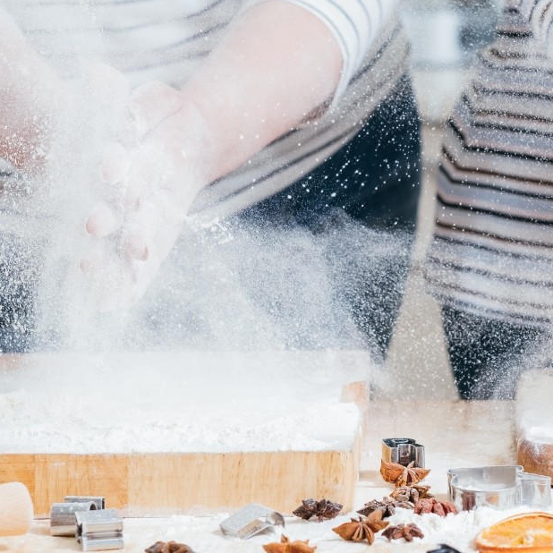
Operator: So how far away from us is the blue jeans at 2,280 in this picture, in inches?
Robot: 48.4 in, roughly.
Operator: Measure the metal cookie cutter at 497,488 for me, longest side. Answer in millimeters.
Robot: Around 60 mm long.
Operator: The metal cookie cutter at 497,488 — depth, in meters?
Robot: That's 0.976 m.
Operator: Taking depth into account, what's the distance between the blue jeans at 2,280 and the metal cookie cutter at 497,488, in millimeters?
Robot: I'd say 454 mm.
